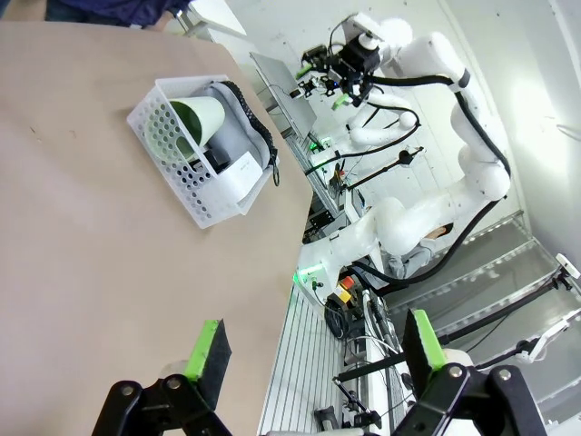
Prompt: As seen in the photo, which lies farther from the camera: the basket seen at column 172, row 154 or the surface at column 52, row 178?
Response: the basket seen at column 172, row 154

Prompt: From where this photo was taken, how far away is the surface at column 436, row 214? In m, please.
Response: 0.842 metres

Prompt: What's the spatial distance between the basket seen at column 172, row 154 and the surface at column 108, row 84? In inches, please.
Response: 5.9 inches

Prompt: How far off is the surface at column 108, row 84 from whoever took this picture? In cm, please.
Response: 39.0 centimetres

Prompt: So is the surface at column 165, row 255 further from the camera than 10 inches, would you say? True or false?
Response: true

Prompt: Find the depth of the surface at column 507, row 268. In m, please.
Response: 3.203 metres

